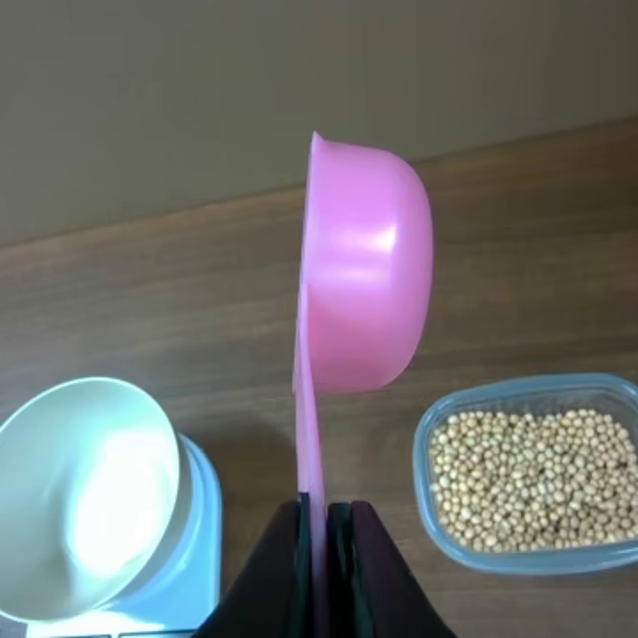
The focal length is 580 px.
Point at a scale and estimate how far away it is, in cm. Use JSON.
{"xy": [169, 608], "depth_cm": 41.9}
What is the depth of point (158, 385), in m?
0.543
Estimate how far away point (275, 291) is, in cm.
56.5
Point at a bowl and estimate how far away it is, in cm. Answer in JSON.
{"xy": [539, 396], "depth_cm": 39.2}
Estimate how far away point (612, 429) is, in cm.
39.6
